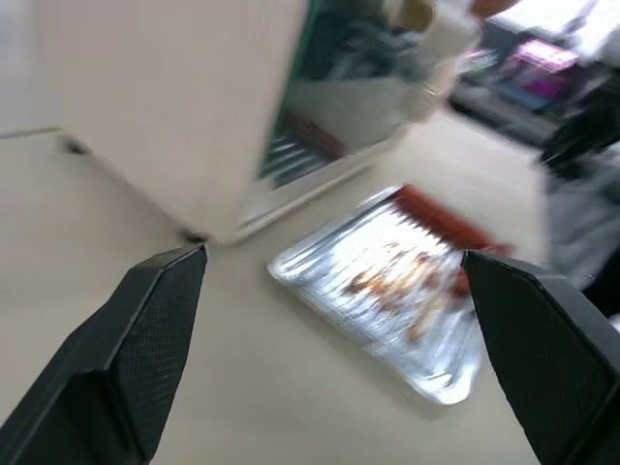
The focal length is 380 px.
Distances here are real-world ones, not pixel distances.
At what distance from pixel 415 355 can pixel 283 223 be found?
142mm

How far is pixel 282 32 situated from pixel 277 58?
10mm

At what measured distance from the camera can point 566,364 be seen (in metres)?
0.065

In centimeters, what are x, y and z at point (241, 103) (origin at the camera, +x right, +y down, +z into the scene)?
(-3.1, -6.2, 17.9)

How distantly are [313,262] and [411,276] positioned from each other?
0.084 metres

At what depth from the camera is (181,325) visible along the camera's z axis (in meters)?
0.083

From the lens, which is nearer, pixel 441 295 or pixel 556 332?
pixel 556 332

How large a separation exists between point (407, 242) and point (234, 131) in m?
0.209

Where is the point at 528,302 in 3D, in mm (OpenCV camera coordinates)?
(43, 13, 74)

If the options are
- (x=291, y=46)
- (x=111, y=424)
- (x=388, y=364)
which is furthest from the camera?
(x=388, y=364)

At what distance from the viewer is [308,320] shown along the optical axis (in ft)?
0.812

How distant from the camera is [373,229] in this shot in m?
0.346

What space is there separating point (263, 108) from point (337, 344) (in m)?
0.147

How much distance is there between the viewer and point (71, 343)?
0.060 meters

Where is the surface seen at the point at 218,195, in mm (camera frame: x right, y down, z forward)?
(-51, -23, 217)

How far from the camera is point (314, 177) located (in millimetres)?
299

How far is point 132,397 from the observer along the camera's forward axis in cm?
6.2

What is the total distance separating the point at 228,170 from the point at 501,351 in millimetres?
159

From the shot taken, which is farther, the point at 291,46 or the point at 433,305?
the point at 433,305

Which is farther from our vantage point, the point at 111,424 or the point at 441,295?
the point at 441,295

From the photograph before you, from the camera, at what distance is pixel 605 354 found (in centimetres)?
5.8

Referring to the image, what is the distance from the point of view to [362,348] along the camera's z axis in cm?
24.3

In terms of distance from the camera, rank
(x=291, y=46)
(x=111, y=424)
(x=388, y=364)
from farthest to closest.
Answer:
(x=388, y=364) → (x=291, y=46) → (x=111, y=424)
